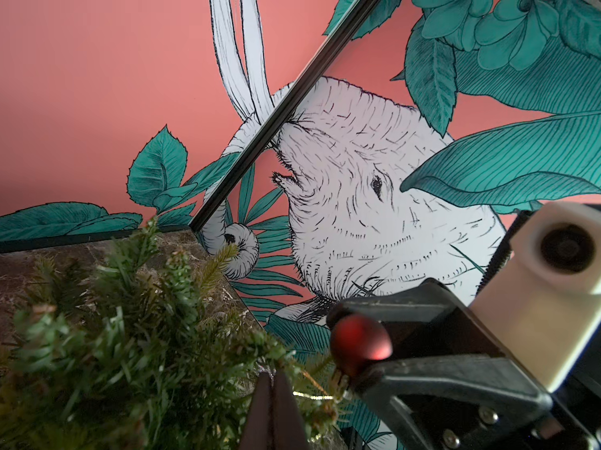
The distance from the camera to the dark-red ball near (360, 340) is 10.5 cm.
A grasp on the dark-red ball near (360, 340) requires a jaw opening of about 2.4 cm.
